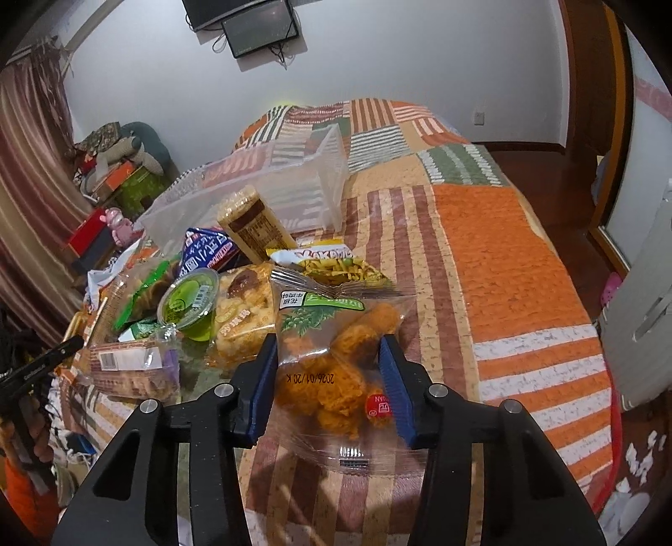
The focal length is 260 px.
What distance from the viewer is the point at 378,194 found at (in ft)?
0.858

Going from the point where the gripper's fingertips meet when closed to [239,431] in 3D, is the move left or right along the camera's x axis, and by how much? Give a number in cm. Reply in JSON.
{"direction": "left", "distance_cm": 2.7}

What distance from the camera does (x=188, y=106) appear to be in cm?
125.0

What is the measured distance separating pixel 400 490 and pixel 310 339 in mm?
85

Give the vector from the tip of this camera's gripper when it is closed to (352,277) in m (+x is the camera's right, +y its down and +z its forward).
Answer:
(0.013, -0.037, 0.018)

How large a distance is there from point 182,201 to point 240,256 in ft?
0.361

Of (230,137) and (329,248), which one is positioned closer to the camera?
(329,248)

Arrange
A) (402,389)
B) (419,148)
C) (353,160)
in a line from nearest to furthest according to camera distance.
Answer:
1. (402,389)
2. (419,148)
3. (353,160)

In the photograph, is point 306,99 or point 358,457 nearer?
point 358,457

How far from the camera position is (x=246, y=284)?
166mm

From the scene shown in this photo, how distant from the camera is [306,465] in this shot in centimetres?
10.5

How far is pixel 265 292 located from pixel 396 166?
0.246 meters

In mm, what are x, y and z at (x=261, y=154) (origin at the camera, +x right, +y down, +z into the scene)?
(-100, -185, 346)

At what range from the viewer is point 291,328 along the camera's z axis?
0.113 m

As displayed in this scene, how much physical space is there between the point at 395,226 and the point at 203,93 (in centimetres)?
172.1

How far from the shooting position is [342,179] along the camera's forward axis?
0.937ft

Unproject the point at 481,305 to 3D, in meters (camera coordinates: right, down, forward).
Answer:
(0.098, 0.017, 0.146)

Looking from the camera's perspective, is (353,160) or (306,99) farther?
(306,99)

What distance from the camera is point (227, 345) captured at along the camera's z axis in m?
0.136

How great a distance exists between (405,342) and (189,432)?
0.120 metres

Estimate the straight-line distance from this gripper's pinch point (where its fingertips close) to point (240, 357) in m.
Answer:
0.051

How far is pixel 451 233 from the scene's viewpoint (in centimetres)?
20.2

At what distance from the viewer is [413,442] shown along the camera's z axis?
0.204 ft

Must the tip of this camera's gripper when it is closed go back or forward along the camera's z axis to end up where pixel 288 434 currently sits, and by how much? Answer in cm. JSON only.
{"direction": "back", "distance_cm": 2.4}

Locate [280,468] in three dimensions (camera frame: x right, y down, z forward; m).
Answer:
(-0.025, 0.097, 0.106)

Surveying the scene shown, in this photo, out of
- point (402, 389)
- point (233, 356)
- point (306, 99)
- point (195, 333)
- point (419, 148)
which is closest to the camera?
point (402, 389)

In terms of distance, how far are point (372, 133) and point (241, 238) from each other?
0.514m
